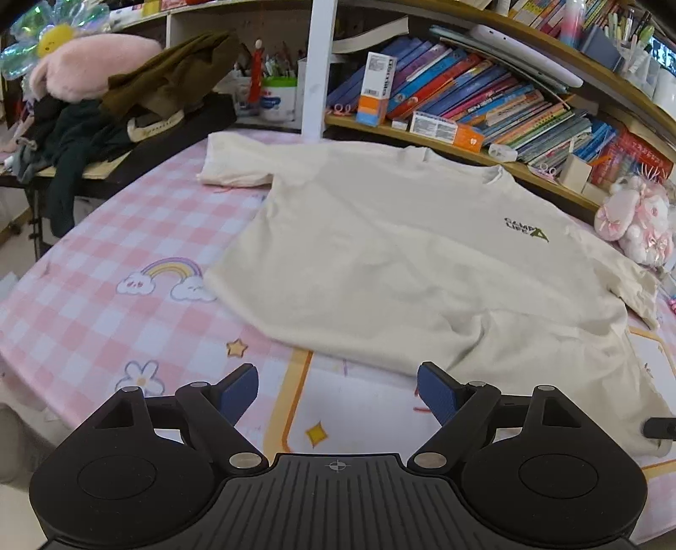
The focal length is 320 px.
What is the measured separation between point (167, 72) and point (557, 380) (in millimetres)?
668

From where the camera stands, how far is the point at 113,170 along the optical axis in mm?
382

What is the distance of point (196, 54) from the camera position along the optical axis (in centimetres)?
39.0

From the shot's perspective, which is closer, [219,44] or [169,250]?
[169,250]

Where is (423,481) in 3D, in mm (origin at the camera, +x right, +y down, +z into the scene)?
(17, 38, 53)

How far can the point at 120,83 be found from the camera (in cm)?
34.9

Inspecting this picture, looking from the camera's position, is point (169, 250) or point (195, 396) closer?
point (195, 396)

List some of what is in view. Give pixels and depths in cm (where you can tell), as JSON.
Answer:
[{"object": "pink checked table", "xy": [106, 305], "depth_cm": 21.9}, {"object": "pink plush toy", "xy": [634, 220]}, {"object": "bookshelf", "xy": [486, 106], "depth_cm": 49.7}, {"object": "cream T-shirt", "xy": [402, 254], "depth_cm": 31.1}]

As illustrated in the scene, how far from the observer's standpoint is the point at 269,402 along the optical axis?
0.19 metres

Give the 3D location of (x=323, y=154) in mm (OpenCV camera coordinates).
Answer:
(-26, -225, 486)

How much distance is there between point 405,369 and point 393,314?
2.04 inches

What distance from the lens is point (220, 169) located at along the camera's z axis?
1.350 ft

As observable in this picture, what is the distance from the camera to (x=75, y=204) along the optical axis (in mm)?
395

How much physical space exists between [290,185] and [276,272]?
173 millimetres

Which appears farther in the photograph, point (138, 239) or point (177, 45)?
point (177, 45)

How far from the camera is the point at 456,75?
0.48 m

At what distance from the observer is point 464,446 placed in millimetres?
65

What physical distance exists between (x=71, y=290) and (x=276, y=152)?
0.37 meters
